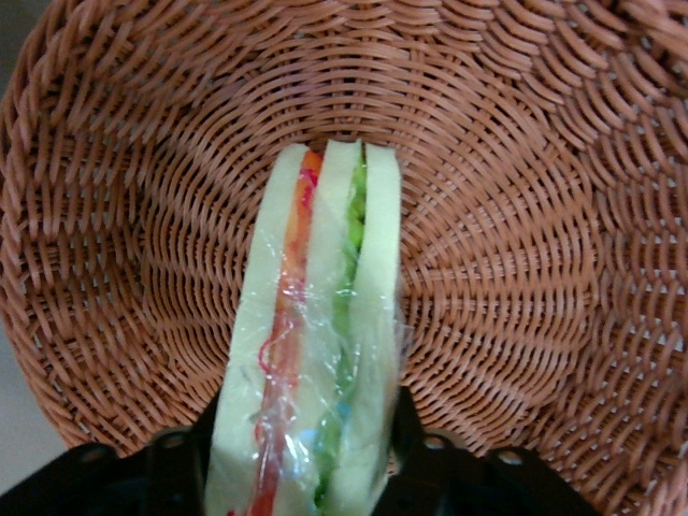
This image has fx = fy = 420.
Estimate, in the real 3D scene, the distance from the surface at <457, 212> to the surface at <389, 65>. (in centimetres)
6.8 centimetres
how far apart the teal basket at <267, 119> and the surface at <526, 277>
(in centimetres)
no teal basket in this image
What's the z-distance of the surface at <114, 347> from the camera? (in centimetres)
20.6 centimetres
